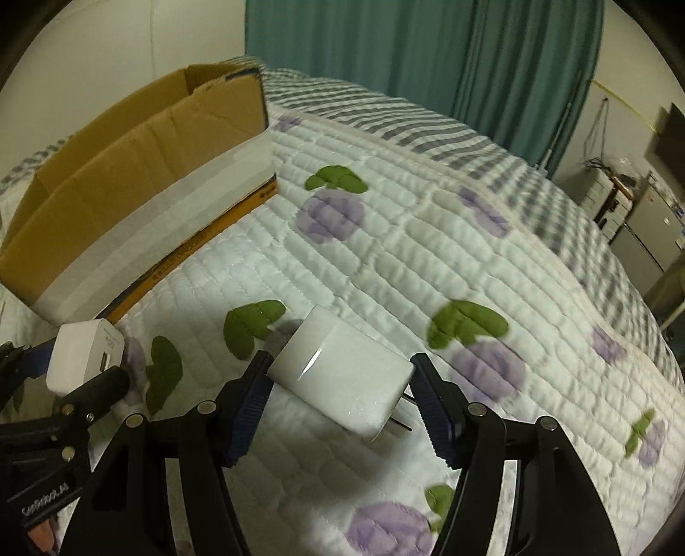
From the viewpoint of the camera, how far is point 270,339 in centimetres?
15.0

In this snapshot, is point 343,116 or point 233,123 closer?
point 233,123

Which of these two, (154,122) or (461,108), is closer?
(154,122)

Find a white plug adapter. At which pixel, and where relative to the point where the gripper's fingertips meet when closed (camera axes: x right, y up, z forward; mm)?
(338, 364), offset (-3, 8, -34)

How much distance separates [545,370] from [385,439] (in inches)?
4.20

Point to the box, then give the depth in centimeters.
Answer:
(129,171), 9.7 centimeters

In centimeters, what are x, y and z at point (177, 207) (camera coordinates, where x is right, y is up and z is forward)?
(-10.5, 5.1, 13.8)

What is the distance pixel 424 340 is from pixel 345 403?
81 mm

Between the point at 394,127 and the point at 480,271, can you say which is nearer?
the point at 480,271

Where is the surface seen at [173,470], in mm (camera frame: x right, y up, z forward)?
(-95, -103, 97)

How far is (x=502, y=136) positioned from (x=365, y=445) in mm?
2122

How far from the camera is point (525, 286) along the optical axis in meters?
0.135

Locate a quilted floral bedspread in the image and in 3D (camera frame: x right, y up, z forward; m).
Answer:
(428,240), at (0.053, 0.029, 0.155)

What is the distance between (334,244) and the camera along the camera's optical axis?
0.175m

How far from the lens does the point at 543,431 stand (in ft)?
0.173

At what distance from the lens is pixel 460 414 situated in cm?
6.9

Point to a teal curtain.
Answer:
(407,51)

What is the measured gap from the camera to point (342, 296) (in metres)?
0.166

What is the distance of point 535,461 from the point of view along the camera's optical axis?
4.7cm

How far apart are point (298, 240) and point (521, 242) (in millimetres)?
154

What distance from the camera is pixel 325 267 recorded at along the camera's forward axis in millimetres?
173
